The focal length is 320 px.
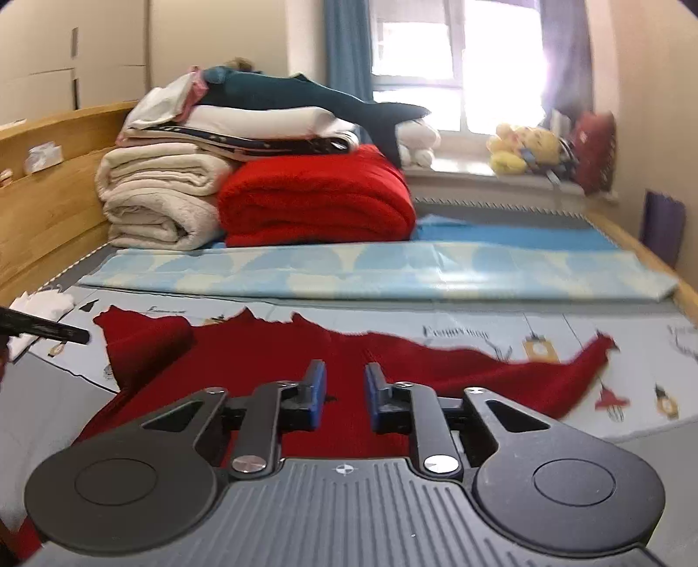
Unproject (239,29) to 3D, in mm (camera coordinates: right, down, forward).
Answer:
(-473, -1167, 1013)

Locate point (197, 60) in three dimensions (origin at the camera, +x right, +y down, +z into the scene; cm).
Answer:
(-69.5, -108.8, 109.6)

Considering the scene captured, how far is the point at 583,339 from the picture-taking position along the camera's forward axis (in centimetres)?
53.3

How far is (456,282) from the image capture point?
2.315ft

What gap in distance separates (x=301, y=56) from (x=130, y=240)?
1098 millimetres

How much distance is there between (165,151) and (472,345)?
3.417 ft

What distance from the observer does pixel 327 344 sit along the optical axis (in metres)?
0.55

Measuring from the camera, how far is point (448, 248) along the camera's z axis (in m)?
0.85

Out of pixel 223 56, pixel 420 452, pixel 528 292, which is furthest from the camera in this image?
pixel 223 56

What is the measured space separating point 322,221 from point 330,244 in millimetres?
71

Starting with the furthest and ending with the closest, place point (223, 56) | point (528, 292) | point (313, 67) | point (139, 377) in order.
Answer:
point (313, 67) → point (223, 56) → point (528, 292) → point (139, 377)

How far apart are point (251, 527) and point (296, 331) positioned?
548 mm

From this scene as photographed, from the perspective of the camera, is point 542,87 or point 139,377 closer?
point 139,377

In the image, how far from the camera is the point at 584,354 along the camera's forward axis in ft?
1.40

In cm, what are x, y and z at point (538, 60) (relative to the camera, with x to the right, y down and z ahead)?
(122.3, -150.6, 140.9)

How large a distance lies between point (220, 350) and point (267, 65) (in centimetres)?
122.0

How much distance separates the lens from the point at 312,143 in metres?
0.87

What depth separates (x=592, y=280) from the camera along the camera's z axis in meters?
0.69

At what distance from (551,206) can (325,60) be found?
1476 mm

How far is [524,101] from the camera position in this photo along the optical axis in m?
1.58

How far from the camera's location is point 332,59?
1535 millimetres

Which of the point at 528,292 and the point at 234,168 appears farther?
the point at 234,168
